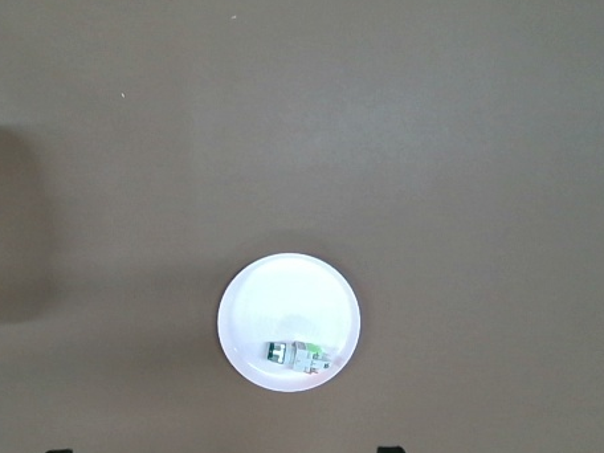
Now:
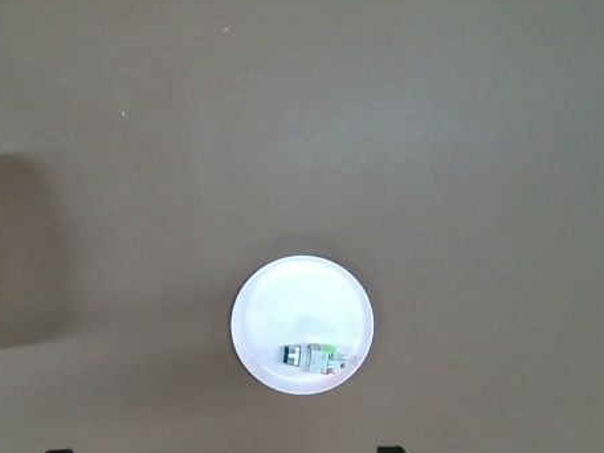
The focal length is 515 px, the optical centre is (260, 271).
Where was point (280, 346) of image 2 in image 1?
[265, 342]
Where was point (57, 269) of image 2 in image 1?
[44, 248]
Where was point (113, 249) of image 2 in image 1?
[102, 232]
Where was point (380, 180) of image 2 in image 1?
[378, 184]
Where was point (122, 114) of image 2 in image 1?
[121, 95]
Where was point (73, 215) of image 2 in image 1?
[64, 194]
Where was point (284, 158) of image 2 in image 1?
[283, 153]
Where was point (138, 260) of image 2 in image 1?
[128, 245]
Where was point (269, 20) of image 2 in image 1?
[279, 11]
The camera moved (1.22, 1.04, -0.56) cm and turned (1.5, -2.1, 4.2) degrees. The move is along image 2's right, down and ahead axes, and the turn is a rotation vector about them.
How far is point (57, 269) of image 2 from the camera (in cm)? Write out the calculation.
In image 1: (44, 248)
Lens distortion: small
Corrected for the turn = (44, 248) rotated by (-1.5, 2.1, -4.2) degrees = (65, 277)
Shift in x = 65 - 57 = 8 px, too small to triangulate
Estimated depth ≈ 68.5 cm
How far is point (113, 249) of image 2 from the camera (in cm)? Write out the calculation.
In image 1: (102, 232)
Lens distortion: small
Corrected for the turn = (102, 232) rotated by (-1.5, 2.1, -4.2) degrees = (121, 257)
Shift in x = 121 - 113 = 8 px, too small to triangulate
Estimated depth ≈ 67.8 cm
